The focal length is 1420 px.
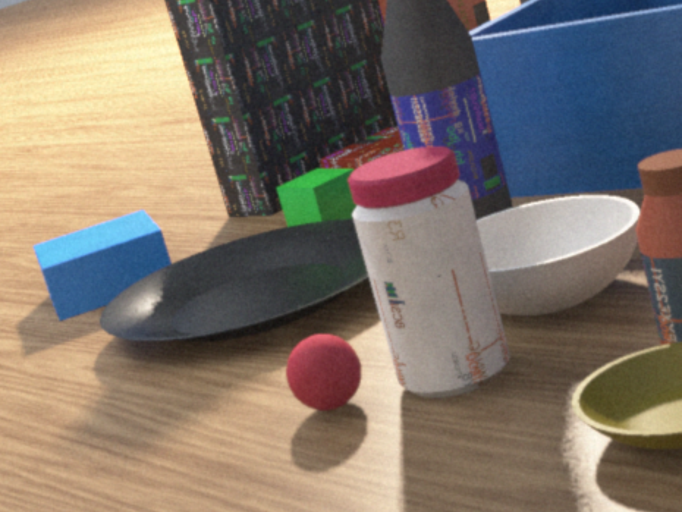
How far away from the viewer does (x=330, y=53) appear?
1238 mm

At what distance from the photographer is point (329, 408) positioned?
74.2cm

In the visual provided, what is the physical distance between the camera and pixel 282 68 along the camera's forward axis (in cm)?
119.5

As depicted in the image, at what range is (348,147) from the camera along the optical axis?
121.6cm

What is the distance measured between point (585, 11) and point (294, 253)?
34.5cm

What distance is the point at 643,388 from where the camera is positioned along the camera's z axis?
0.659 meters

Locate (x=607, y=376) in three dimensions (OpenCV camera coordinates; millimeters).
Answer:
(123, 55, 659)

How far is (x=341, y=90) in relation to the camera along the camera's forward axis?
1247 mm

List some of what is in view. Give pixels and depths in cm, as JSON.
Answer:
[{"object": "bowl", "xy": [556, 238], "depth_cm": 86.5}, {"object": "jar", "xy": [429, 272], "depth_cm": 70.2}, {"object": "ball", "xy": [323, 371], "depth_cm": 72.9}]

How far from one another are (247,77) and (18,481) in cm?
48.8

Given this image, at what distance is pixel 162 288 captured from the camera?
1.012 m

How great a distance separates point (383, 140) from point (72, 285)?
307mm

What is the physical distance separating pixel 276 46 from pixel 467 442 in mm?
593

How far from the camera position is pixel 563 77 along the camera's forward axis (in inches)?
38.80

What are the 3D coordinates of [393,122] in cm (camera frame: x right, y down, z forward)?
(4.8, -12.2, 129.8)
